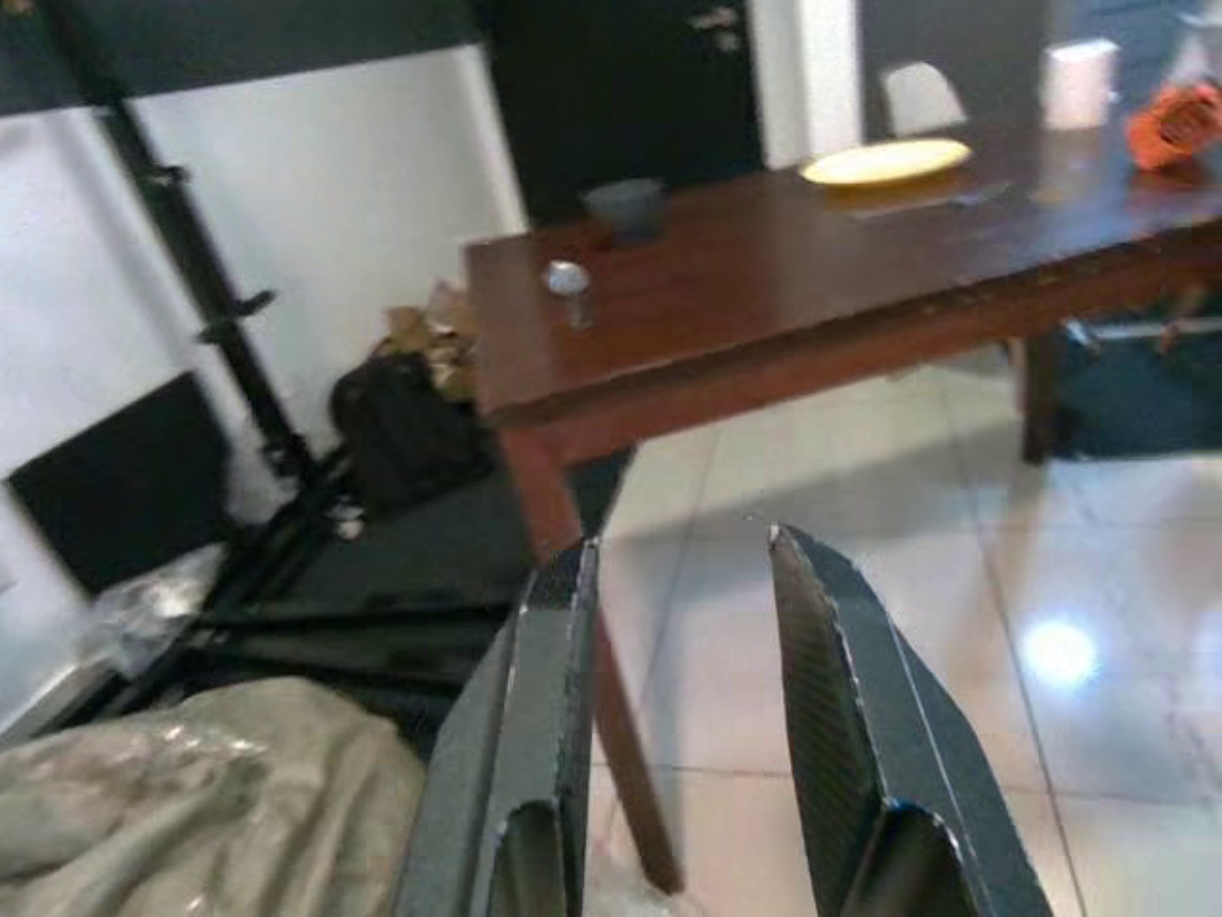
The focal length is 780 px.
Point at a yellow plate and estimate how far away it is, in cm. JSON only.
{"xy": [892, 161], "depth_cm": 101.0}
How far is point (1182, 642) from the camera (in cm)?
101.5
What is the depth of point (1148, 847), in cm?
81.2
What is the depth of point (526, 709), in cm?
7.4
